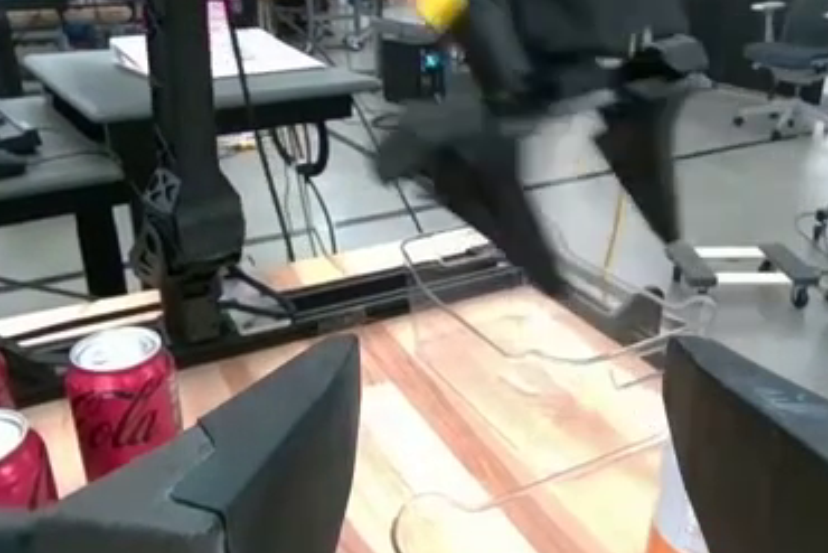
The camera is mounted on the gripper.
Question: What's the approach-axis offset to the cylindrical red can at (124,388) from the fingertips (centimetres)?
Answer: 29.4

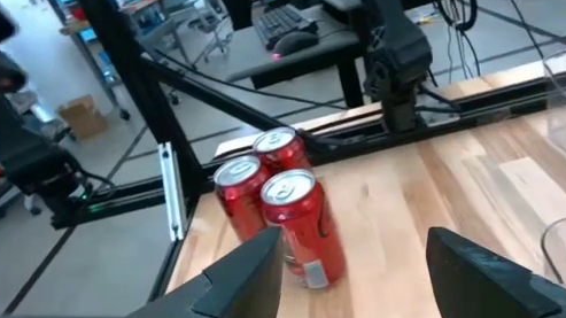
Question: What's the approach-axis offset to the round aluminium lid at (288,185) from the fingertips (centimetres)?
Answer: 24.4

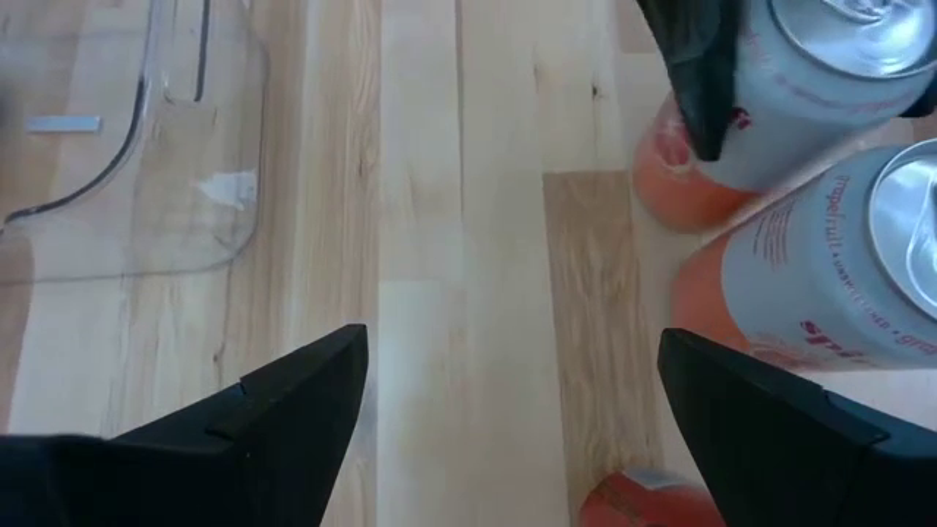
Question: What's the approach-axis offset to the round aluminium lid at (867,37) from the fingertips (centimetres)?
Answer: 5.8

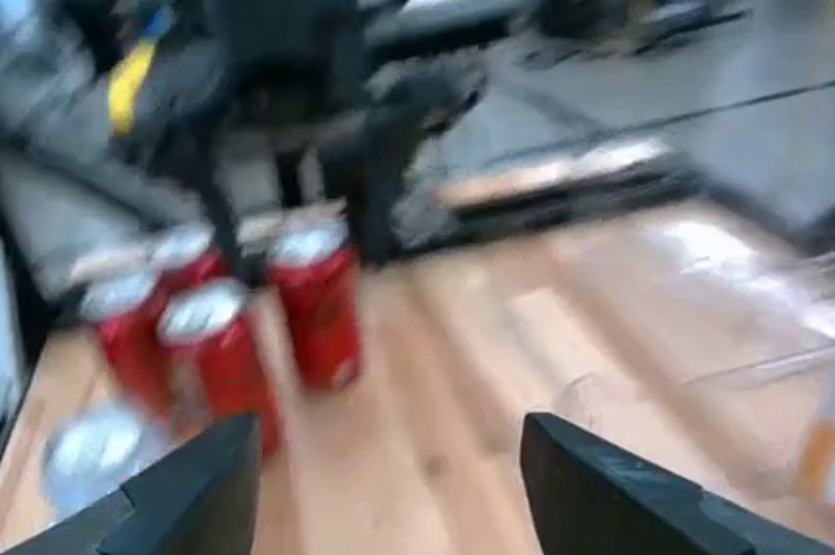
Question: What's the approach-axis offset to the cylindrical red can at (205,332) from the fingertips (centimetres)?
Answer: 27.2

